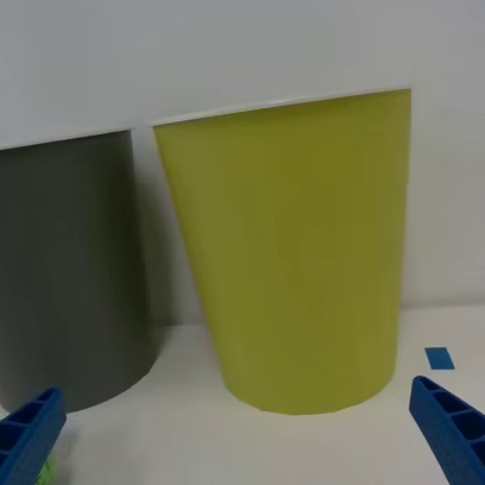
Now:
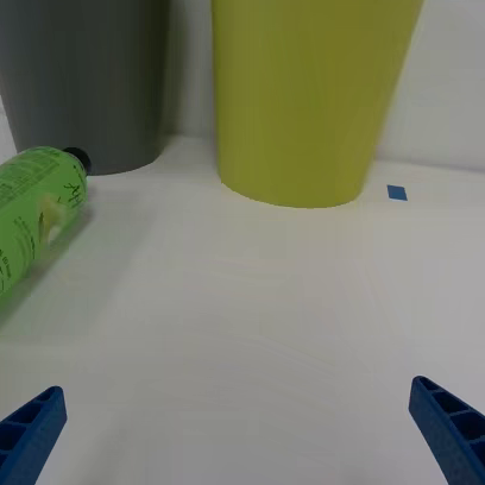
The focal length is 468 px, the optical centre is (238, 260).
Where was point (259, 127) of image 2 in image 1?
[254, 332]
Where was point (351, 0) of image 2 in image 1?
[326, 184]
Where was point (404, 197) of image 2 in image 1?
[449, 364]
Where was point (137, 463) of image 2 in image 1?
out of view
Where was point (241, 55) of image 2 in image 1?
[216, 258]
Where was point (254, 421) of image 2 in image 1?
out of view
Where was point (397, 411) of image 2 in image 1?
out of view
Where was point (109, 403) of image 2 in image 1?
out of view
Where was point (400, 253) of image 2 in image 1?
hidden
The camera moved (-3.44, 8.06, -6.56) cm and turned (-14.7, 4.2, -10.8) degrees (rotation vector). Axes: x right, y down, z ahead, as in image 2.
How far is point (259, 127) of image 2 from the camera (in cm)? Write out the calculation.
Match in image 1: (254, 332)
Lens distortion: small
Corrected for the turn = (254, 332) rotated by (14.7, -4.2, 10.8) degrees = (217, 210)
Parallax in y = 210 - 127 = 83 px
Pixels from centre = 210 - 260 = -50 px
Depth = (focal length * move down - pixels from centre * move ahead) / parallax = (468 * 8.06 - (-50) * (-6.56)) / 83 = (3772.08 - 328) / 83 = 3444.08 / 83 = 41.5 cm
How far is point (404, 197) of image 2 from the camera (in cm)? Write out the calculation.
Match in image 1: (449, 364)
Lens distortion: small
Corrected for the turn = (449, 364) rotated by (14.7, -4.2, 10.8) degrees = (392, 274)
Parallax in y = 274 - 197 = 77 px
Pixels from centre = 274 - 260 = 14 px
Depth = (focal length * move down - pixels from centre * move ahead) / parallax = (468 * 8.06 - 14 * (-6.56)) / 77 = (3772.08 - (-91.84)) / 77 = 3863.92 / 77 = 50.2 cm
